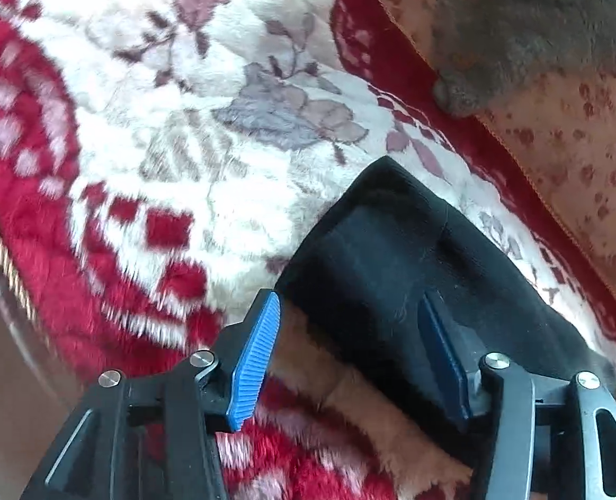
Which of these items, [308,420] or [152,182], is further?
[152,182]

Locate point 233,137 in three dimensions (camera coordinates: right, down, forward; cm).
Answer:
(-5.4, -7.7, 21.5)

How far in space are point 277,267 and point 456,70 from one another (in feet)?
1.20

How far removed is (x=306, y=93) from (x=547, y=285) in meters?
0.31

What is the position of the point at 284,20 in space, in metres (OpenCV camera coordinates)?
(-0.030, -0.223, 0.262)

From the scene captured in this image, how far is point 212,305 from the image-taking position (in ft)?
0.51

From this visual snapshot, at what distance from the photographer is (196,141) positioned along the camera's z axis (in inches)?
8.08

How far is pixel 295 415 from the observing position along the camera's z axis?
0.14 meters

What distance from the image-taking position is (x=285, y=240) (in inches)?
7.33

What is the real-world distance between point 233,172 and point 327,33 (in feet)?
0.76

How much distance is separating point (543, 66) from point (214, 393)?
0.48 m

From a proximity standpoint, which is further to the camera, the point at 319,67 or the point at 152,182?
the point at 319,67

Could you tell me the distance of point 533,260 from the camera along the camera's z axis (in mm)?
281

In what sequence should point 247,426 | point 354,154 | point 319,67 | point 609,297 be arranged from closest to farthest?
1. point 247,426
2. point 354,154
3. point 319,67
4. point 609,297

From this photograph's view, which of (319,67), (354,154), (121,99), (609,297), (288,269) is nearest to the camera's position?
(288,269)

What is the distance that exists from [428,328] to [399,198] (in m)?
0.09

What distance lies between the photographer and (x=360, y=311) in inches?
5.67

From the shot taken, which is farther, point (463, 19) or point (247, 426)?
point (463, 19)

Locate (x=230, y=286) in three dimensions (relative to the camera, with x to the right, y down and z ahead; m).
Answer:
(-0.039, 0.019, 0.162)

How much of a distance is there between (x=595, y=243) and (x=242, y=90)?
0.52 meters

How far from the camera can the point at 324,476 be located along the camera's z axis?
0.13 m

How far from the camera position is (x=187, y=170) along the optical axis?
0.19 meters

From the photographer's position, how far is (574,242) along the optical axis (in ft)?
1.22
